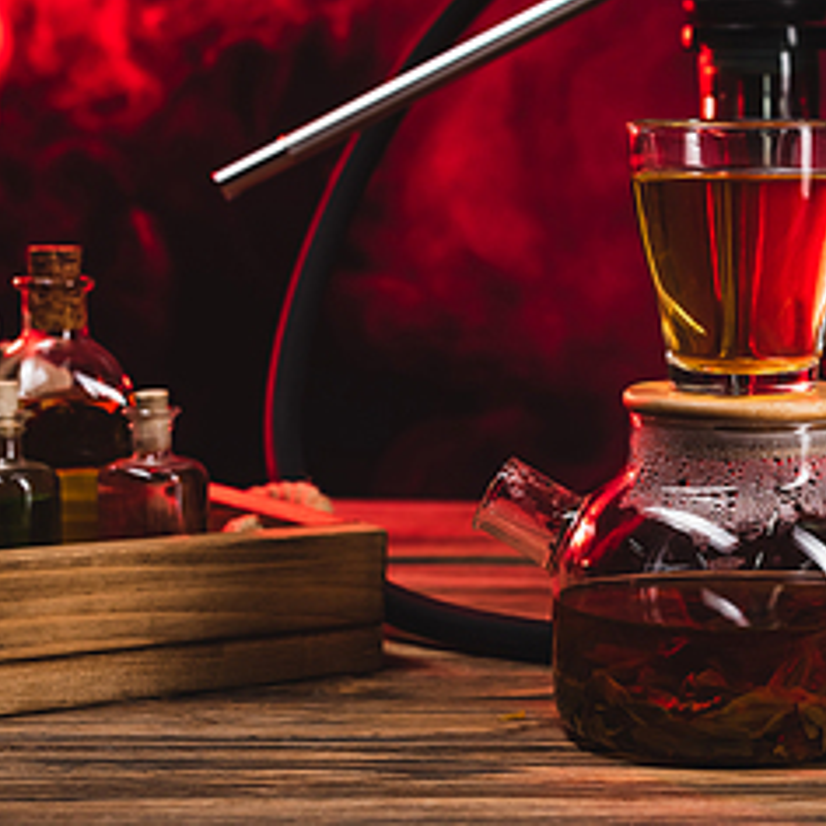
[INFO] the small glass bottle @ [68, 383] depth value: 46.2 inches
[INFO] distance from the glass teapot @ [743, 579] to the wooden teapot lid @ [747, 404]: 2.5 inches
[INFO] the metal rod @ [449, 64] depth: 45.7 inches
[INFO] the glass teapot camera depth: 38.3 inches
[INFO] measured distance the metal rod @ [449, 64] to the small glass bottle @ [68, 383]: 8.6 inches
